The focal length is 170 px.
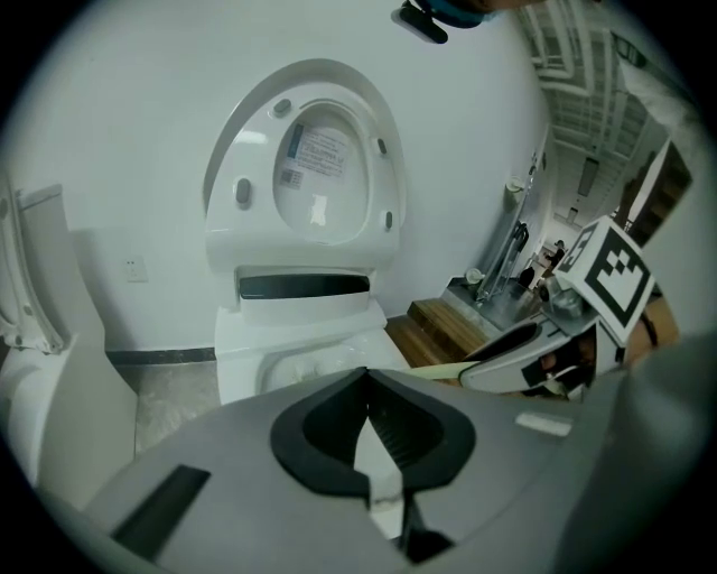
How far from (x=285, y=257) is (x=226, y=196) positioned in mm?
139

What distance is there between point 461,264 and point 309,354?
1214mm

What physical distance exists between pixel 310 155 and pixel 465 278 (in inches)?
56.07

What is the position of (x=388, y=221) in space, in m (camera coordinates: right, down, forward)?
(0.066, -0.150, 0.375)

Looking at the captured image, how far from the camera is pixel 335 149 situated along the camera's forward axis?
1.106ft

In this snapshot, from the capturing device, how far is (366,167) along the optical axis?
13.76 inches

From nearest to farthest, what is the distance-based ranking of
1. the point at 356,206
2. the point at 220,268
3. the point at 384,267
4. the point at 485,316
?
the point at 220,268
the point at 356,206
the point at 384,267
the point at 485,316

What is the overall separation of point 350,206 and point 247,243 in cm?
24.7

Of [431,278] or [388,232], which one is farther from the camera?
[431,278]

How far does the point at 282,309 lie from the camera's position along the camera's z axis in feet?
1.048

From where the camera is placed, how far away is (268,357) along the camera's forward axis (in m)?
0.309

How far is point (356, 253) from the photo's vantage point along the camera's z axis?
14.35 inches

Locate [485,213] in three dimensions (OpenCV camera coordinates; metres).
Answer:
(0.887, -0.511, 0.979)

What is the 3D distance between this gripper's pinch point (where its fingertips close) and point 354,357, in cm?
39.2

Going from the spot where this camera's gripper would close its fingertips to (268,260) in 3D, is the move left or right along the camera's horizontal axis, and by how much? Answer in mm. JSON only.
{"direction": "left", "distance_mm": 169}

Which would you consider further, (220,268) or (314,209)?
(314,209)

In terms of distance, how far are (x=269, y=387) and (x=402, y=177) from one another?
0.621m

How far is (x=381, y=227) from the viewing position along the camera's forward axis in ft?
1.237

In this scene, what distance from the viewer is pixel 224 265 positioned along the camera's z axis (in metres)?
0.236

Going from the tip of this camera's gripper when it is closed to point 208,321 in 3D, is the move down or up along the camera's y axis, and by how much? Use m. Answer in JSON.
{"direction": "down", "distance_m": 0.074}

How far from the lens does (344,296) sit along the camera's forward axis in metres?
0.397

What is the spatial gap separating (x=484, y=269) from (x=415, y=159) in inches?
51.38

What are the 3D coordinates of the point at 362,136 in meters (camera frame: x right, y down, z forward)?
(0.006, -0.350, 0.319)

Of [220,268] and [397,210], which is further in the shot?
[397,210]

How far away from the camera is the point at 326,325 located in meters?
0.381

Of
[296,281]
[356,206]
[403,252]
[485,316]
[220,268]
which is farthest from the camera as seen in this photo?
[485,316]

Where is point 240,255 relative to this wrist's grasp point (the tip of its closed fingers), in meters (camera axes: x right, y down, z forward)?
(-0.204, -0.104, 0.133)
